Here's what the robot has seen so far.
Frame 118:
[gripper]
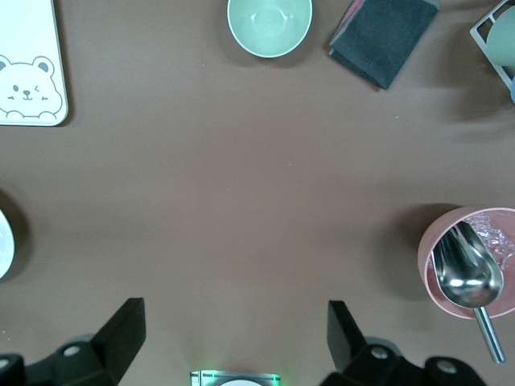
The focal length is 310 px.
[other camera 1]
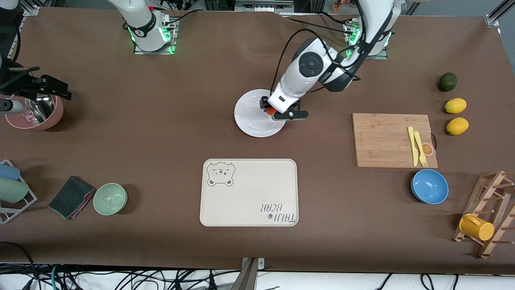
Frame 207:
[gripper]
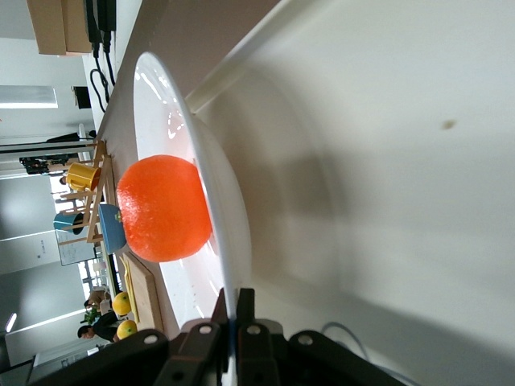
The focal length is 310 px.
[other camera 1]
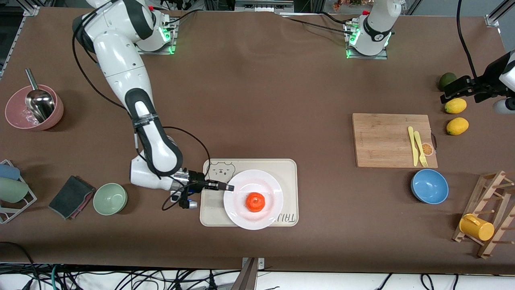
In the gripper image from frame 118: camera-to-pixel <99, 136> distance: 21.3 inches
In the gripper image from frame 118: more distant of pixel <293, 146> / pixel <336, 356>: pixel <293, 146>
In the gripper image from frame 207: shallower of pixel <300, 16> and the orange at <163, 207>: pixel <300, 16>
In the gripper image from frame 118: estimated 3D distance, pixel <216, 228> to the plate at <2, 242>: 15.5 inches
